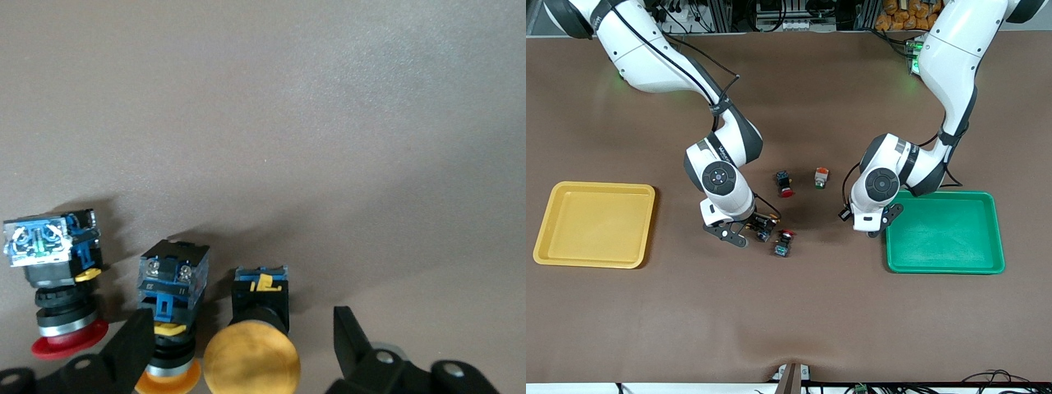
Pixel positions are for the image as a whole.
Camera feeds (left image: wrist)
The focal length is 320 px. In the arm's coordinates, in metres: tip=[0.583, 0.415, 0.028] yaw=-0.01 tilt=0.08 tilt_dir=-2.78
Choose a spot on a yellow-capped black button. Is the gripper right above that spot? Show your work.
Yellow-capped black button: pixel (250, 353)
Going straight down, the gripper lands at: (243, 313)
Offset right in the image ≈ 0.008 m
Offset up in the image ≈ 0.006 m (measured parallel to the ground, though from here the point appears below the landing spot)
Image right, in the arm's axes = (cos(yaw), sin(yaw)) = (cos(-0.01), sin(-0.01)) = (1.000, -0.010)
Image up, in the arm's axes = (-sin(yaw), cos(yaw)) = (0.010, 1.000)
Move = offset right · image right + offset up · image up = 0.008 · (1.000, -0.010) + 0.006 · (0.010, 1.000) = (0.008, 0.006) m
New position = tip + move = (0.583, 0.415) + (0.008, 0.006) = (0.591, 0.421) m
Length of the move = √(0.008² + 0.006²) = 0.010 m
Lined up (within 0.02 m)? 0.010 < 0.02, so yes
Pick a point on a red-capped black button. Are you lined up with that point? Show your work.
Red-capped black button: pixel (54, 286)
Going straight down, the gripper lands at: (243, 313)
Offset right in the image ≈ -0.102 m
Offset up in the image ≈ 0.012 m
Image right, in the arm's axes = (cos(yaw), sin(yaw)) = (cos(-0.01), sin(-0.01)) = (1.000, -0.010)
Image up, in the arm's axes = (-sin(yaw), cos(yaw)) = (0.010, 1.000)
Move = offset right · image right + offset up · image up = -0.102 · (1.000, -0.010) + 0.012 · (0.010, 1.000) = (-0.102, 0.013) m
New position = tip + move = (0.583, 0.415) + (-0.102, 0.013) = (0.481, 0.428) m
Length of the move = √((-0.102)² + 0.013²) = 0.103 m
Lined up (within 0.02 m)? 0.103 ≥ 0.02, so no
